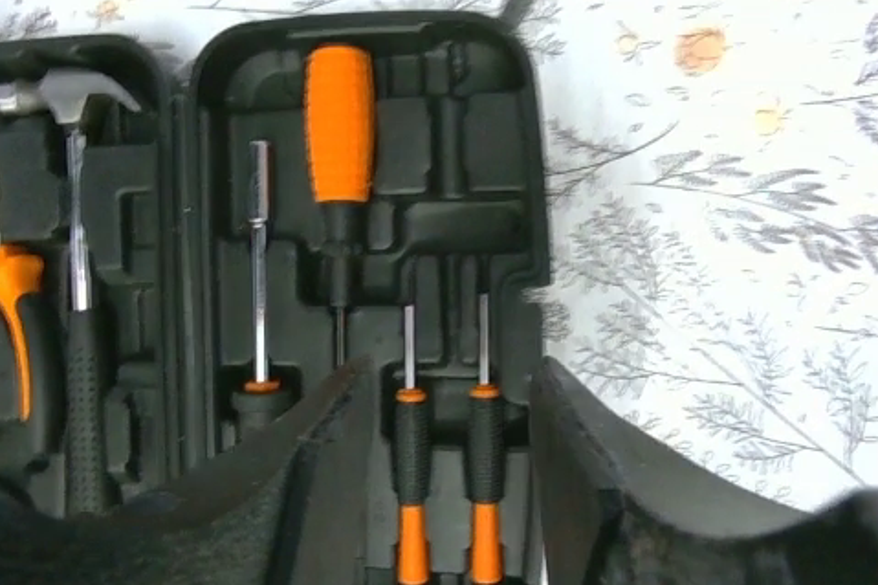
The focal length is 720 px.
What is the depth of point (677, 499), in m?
0.076
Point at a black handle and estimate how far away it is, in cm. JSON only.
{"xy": [87, 488], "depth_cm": 31.4}
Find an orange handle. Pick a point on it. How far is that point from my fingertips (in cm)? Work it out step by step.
Where the fingertips would meet: pixel (450, 375), depth ≈ 14.9 cm
Orange handle: pixel (340, 85), depth ≈ 28.4 cm
Forward = object depth - fingertip depth = 28.4 - 14.9 = 13.5 cm
Right of the fingertips ≈ -4.4 cm
Down from the fingertips ≈ -9.8 cm
Distance = √(forward² + right² + down²) = √(13.5² + (-4.4)² + (-9.8)²) = 17.3 cm
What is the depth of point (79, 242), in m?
0.313
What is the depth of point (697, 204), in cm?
29.1
